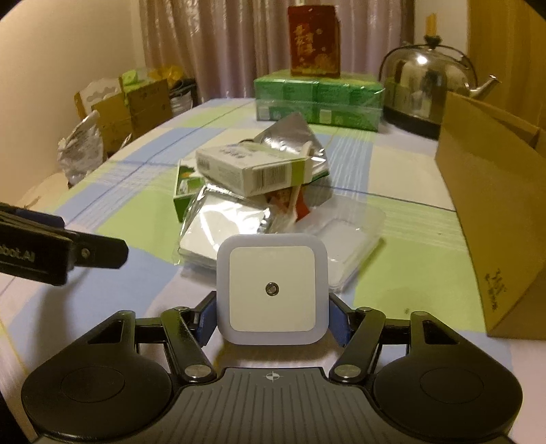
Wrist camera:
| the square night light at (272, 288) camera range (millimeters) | 126 |
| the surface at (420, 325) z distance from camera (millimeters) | 74 |
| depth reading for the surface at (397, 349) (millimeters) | 130 |
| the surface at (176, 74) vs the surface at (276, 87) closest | surface at (276, 87) |
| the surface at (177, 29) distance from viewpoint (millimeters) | 1216 |
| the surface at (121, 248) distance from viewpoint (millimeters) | 140 |
